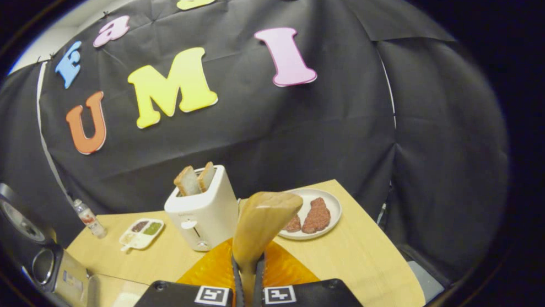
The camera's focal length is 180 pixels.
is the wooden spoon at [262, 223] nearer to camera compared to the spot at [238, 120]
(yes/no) Yes.
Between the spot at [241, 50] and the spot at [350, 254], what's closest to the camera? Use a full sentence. Of the spot at [241, 50] and the spot at [350, 254], the camera is closer to the spot at [350, 254].
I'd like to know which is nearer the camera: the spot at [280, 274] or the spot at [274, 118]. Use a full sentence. Checking the spot at [280, 274] against the spot at [274, 118], the one with less depth is the spot at [280, 274].
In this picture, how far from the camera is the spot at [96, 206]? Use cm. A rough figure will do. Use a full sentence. Judging by eye, the spot at [96, 206] is 55 cm from the camera.
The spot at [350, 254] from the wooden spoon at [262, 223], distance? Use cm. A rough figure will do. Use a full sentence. The direct distance between the spot at [350, 254] and the wooden spoon at [262, 223] works out to 32 cm.
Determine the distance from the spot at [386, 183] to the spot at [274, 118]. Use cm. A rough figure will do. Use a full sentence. The segment joining the spot at [386, 183] and the spot at [274, 118] has a length of 67 cm.
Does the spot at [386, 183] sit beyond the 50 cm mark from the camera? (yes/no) Yes.
